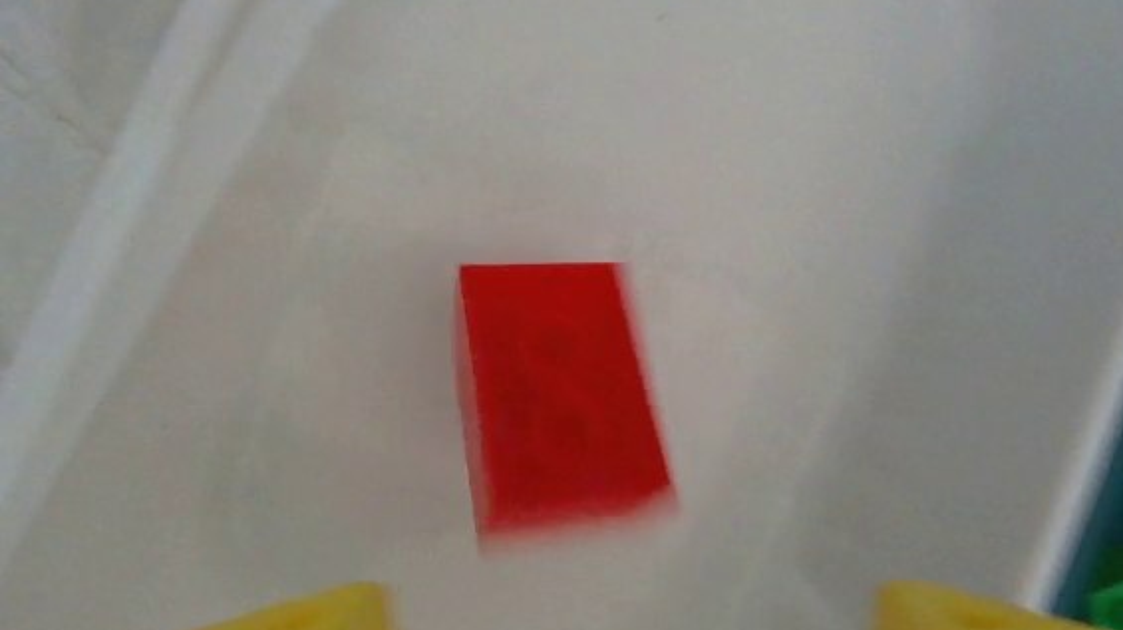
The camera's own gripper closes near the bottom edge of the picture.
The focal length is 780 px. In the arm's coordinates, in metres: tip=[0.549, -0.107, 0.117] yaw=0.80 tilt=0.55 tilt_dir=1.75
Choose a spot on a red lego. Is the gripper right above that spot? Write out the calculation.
Red lego: pixel (563, 446)
Spot straight below the gripper: (549, 537)
Offset right in the picture ≈ 0.003 m
Offset up in the picture ≈ 0.016 m
Picture right, in the arm's axes = (cos(yaw), sin(yaw)) = (cos(0.80), sin(0.80)) = (0.697, 0.717)
Picture up, in the arm's axes = (-sin(yaw), cos(yaw)) = (-0.717, 0.697)
Move = offset right · picture right + offset up · picture up = 0.003 · (0.697, 0.717) + 0.016 · (-0.717, 0.697) = (-0.009, 0.013) m
New position = tip + move = (0.549, -0.107) + (-0.009, 0.013) = (0.540, -0.094) m
Distance to move = √((-0.009)² + 0.013²) = 0.016 m
Lined up (within 0.02 m)? 0.016 < 0.02, so yes
